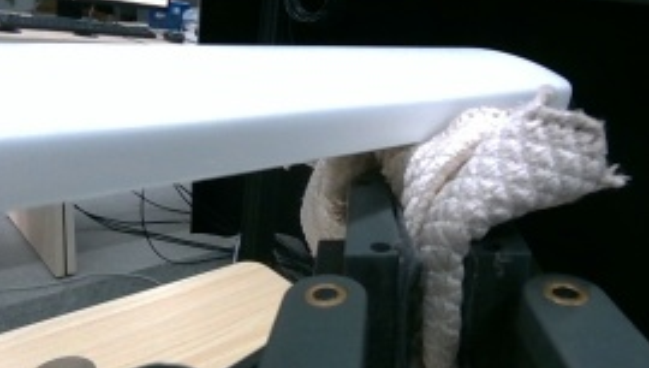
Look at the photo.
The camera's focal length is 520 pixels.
what is distance of the surface at [537, 32] to the camera
A. 199.4cm
B. 100.0cm
C. 50.1cm
D. 25.1cm
B.
Please estimate how far the surface at [186, 248] lies from the surface at [241, 277].
A. 143.8cm
B. 253.3cm
C. 446.3cm
A.
So which is further, the surface at [186, 248] or the surface at [241, 277]?
A. the surface at [241, 277]
B. the surface at [186, 248]
B.
Taking 5.3cm as the threshold, is the surface at [467, 169] beyond it from the camera?
A. Yes
B. No
A.
distance from camera to the surface at [34, 280]?
A. 40.8cm
B. 170.9cm
C. 106.0cm
D. 65.8cm
B.
what is the distance from camera to the surface at [104, 260] minus the distance to the surface at [570, 42]
A. 90.8cm
B. 184.9cm
A.
Measure the straight-line distance from the surface at [570, 42] to the surface at [537, 32].
A. 7.3cm
B. 10.7cm
A.
